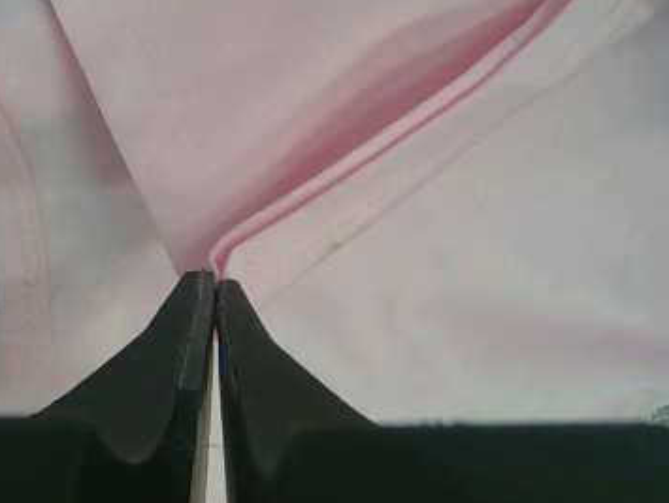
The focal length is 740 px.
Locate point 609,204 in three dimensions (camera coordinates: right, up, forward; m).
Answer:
(0.095, 0.017, 0.276)

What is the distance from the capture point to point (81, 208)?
180mm

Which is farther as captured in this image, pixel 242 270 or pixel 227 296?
pixel 242 270

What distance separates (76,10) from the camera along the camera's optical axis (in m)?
0.15

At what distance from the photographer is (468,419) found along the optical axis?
0.987ft

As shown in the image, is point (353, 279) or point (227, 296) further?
point (353, 279)

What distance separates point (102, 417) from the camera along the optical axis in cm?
7.6

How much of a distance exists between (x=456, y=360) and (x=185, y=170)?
0.14 metres

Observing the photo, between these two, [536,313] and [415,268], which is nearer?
[415,268]

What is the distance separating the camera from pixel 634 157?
271 mm

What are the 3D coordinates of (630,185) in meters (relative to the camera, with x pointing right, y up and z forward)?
(0.103, 0.024, 0.277)

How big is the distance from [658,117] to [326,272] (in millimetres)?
129

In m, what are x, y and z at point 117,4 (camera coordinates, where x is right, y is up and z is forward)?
(-0.049, 0.056, 0.158)

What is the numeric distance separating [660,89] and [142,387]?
0.747 ft

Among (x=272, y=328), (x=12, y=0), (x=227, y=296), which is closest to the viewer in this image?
(x=227, y=296)

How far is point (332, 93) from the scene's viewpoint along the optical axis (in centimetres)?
19.4

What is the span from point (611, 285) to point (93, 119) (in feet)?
0.69

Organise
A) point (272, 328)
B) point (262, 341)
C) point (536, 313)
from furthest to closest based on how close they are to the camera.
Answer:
1. point (536, 313)
2. point (272, 328)
3. point (262, 341)

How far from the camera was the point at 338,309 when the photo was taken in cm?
23.8

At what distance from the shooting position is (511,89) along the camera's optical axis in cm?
22.0

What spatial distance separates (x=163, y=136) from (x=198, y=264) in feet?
0.13

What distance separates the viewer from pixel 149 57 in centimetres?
16.7

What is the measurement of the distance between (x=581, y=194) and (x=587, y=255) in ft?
0.09
